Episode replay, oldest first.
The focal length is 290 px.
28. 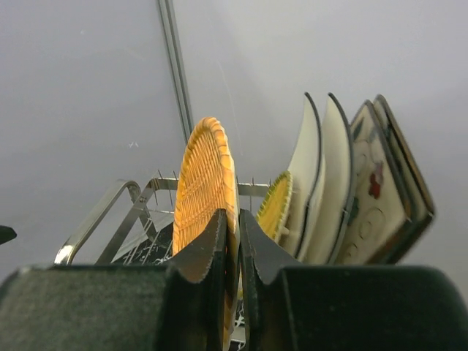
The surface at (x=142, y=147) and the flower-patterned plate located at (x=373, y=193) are 0.731 m apart.
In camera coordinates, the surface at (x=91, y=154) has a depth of 0.756 m.
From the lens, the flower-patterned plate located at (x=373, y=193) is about 0.265 m away.
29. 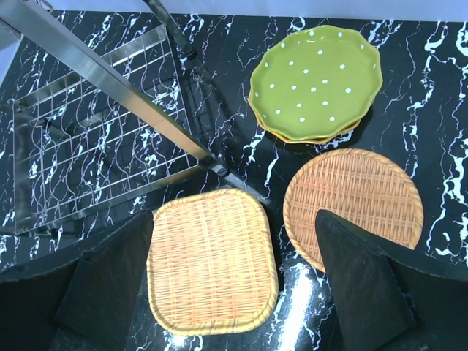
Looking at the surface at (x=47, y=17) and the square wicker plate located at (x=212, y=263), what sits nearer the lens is the surface at (x=47, y=17).
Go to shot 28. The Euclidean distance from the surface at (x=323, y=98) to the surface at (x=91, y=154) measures 0.597 m.
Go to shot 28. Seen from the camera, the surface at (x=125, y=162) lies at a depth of 0.841 m.
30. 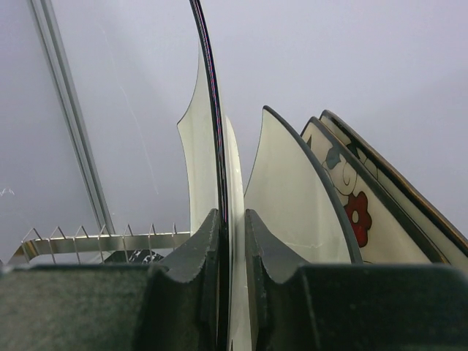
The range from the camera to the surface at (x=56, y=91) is 0.650 m.
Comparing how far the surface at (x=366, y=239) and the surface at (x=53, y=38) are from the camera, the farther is the surface at (x=53, y=38).
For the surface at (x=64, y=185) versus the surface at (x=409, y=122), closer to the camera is the surface at (x=409, y=122).
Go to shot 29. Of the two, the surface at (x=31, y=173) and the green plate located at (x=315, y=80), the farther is the surface at (x=31, y=173).
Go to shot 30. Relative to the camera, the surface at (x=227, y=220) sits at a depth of 0.121 m.
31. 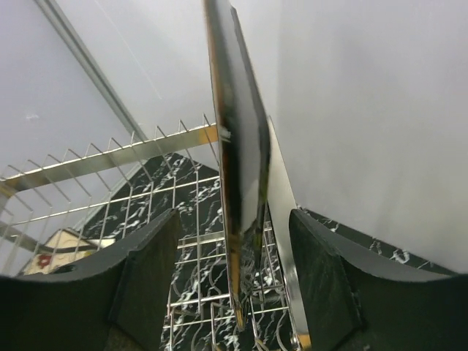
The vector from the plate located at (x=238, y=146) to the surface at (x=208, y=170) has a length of 0.747 m.
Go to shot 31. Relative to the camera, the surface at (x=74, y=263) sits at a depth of 0.081 m.
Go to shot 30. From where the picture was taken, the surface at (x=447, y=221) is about 0.141 m away.
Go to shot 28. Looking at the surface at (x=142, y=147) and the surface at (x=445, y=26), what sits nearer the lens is the surface at (x=445, y=26).
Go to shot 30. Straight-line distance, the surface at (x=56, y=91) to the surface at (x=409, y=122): 0.709 m.
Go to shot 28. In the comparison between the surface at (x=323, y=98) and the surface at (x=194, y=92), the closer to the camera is the surface at (x=323, y=98).
